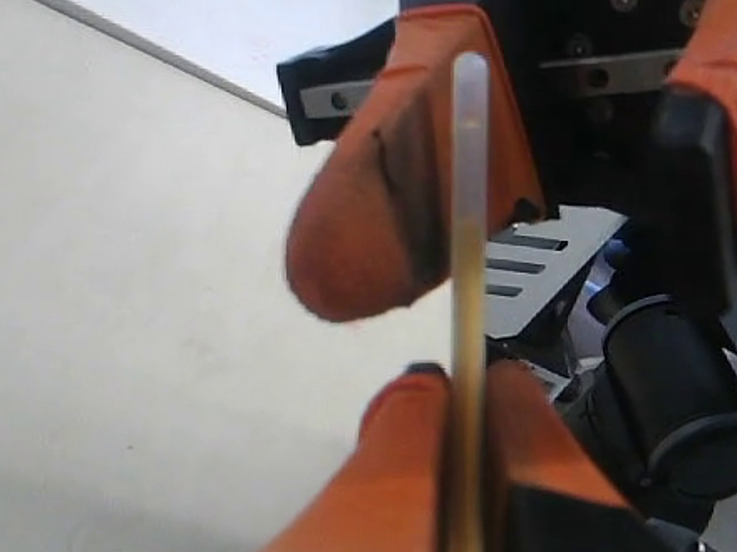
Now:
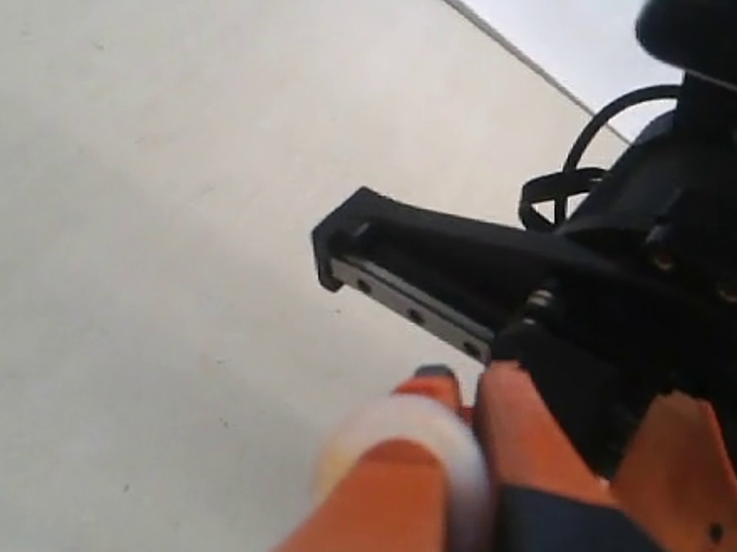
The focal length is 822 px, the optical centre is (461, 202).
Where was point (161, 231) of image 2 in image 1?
out of view
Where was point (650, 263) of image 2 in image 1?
moved
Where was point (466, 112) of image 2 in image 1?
[256, 197]
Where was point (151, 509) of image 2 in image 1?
out of view
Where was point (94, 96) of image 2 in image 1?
out of view
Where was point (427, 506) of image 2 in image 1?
on the gripper
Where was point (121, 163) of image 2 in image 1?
out of view
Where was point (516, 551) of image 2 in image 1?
on the gripper
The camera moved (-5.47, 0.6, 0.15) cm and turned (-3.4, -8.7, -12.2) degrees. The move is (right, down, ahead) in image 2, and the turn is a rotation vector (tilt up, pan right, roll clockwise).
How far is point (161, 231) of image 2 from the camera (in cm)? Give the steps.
In image 1: out of view, so can't triangulate
Depth by eye ≈ 39.4 cm
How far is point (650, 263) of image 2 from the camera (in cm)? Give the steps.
In image 1: it moved, so can't triangulate
Depth by eye ≈ 16.1 cm
